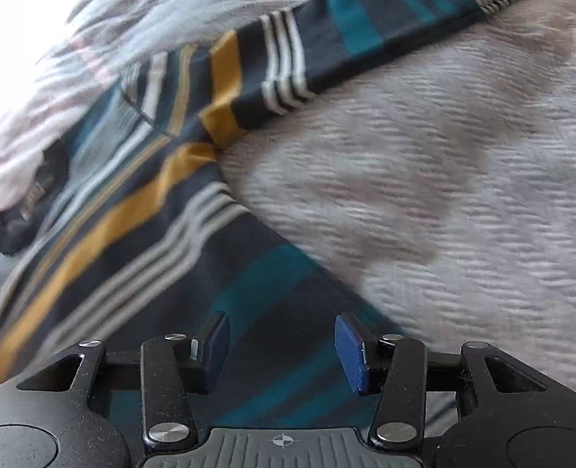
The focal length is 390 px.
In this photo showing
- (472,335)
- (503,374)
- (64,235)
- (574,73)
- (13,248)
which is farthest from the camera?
(13,248)

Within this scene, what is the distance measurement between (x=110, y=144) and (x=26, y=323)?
0.222 meters

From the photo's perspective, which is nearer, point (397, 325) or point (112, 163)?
point (397, 325)

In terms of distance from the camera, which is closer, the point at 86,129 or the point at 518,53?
the point at 518,53

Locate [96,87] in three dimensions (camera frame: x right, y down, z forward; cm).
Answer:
(-27.2, -20.7, 47.3)

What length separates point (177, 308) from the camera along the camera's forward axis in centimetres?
28.0

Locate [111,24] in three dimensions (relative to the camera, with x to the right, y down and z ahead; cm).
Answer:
(-30.9, -36.7, 55.5)

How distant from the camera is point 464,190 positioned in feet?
0.797

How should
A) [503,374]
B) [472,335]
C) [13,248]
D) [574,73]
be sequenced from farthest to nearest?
[13,248], [574,73], [472,335], [503,374]

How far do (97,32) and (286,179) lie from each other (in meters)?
0.536

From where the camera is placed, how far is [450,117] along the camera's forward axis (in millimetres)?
259

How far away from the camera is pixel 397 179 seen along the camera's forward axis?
0.265 m

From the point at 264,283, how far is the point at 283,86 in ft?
0.552

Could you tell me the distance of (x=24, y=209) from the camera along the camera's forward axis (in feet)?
1.444

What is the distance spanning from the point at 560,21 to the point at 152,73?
1.462ft

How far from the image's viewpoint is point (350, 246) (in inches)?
10.25

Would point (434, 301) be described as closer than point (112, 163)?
Yes

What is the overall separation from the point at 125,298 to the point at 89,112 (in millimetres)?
292

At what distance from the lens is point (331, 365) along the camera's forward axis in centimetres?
23.1

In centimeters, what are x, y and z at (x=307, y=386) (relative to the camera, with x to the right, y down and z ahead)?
(1.2, 9.6, 23.1)

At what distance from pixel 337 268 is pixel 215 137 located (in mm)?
160

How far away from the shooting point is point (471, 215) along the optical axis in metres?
0.234

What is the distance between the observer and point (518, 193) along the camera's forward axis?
0.222 meters
